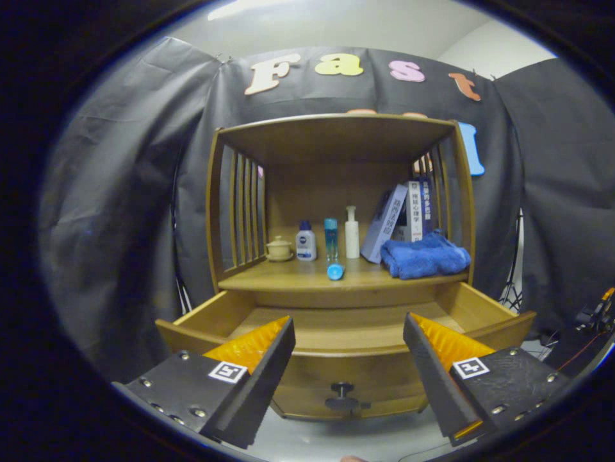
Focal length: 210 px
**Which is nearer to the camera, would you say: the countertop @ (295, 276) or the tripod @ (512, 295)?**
countertop

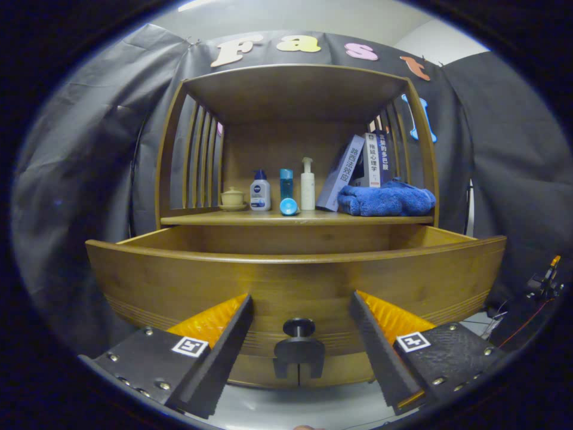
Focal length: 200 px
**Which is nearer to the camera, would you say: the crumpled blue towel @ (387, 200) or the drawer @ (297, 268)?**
drawer

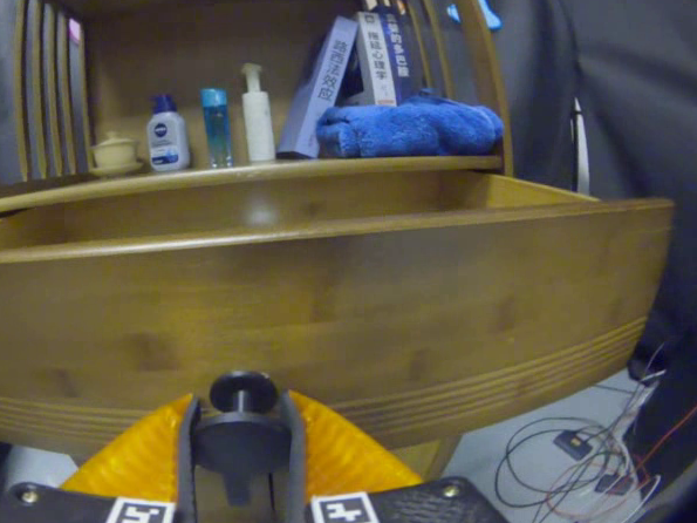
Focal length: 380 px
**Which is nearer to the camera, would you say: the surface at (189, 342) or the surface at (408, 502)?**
surface at (408, 502)

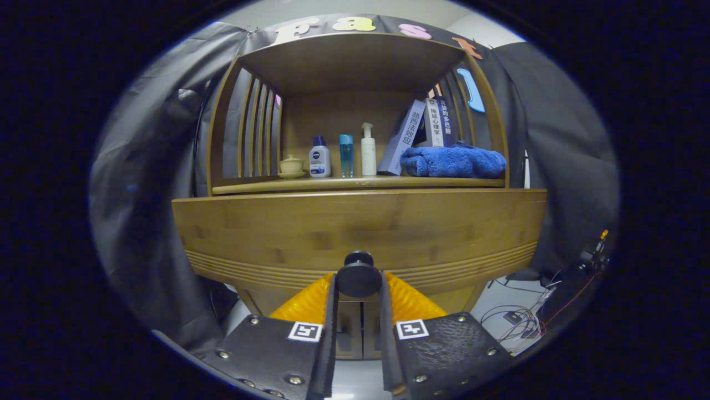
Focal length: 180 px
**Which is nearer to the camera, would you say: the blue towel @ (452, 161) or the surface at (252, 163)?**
blue towel @ (452, 161)

